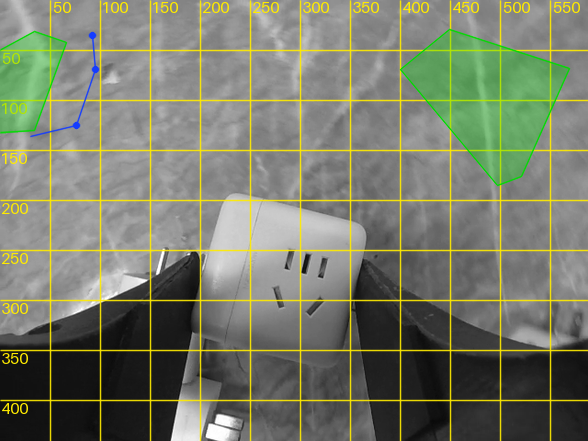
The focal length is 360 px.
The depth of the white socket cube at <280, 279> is 13.0 centimetres.
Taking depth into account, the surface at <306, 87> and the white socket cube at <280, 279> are 12.2 centimetres apart.
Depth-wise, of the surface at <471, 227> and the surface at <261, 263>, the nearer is the surface at <261, 263>.
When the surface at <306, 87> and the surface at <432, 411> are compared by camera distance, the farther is the surface at <306, 87>.
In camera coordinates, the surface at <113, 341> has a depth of 7.6 centimetres.
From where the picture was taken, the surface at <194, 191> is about 19.4 centimetres away.
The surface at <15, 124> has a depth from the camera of 19.7 centimetres.
